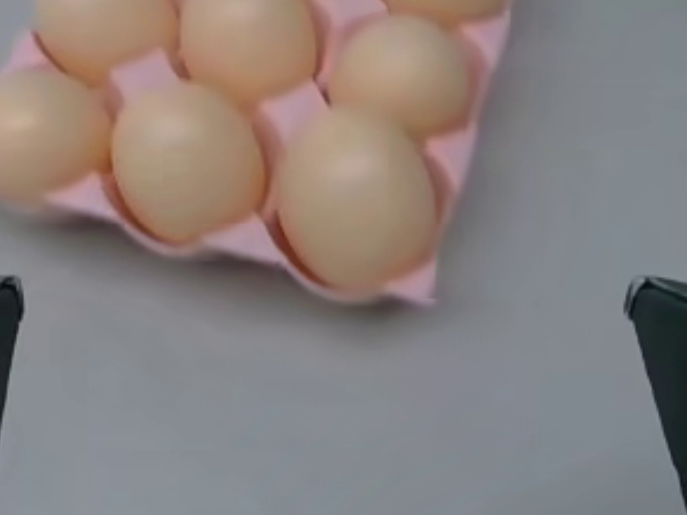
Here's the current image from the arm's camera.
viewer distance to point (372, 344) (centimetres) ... 24.2
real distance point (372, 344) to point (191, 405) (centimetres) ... 4.9
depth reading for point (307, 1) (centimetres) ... 27.3
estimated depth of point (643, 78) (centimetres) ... 30.8
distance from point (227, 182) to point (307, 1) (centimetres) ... 7.1
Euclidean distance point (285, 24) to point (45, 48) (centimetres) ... 7.0
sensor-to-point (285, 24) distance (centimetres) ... 25.6
